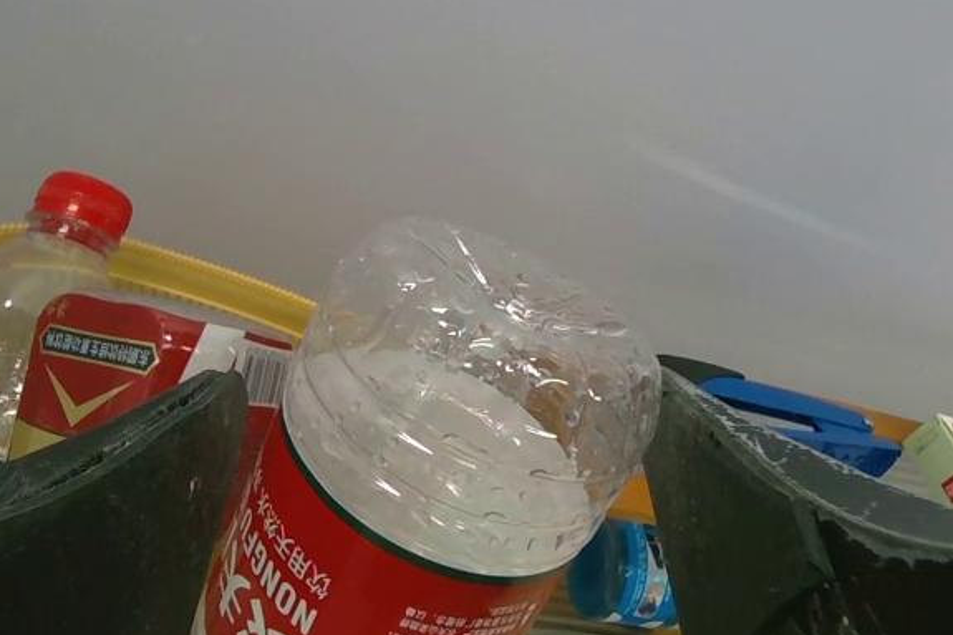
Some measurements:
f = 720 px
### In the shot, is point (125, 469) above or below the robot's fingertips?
below

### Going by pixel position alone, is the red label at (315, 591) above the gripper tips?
no

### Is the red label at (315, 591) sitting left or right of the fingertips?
left

